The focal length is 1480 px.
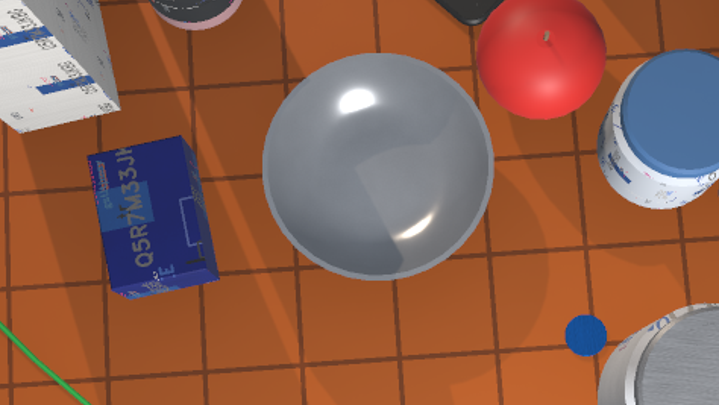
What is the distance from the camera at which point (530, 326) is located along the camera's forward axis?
2.657 ft

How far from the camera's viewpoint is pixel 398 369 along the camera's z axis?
809mm

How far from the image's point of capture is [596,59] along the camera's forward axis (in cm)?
78.0

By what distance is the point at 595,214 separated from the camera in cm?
81.8

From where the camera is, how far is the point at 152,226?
0.777 m

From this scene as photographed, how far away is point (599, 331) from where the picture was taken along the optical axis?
2.643 ft

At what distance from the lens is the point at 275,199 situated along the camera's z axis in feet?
2.614

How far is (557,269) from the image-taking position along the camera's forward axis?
2.671 feet

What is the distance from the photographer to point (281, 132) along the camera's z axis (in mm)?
806
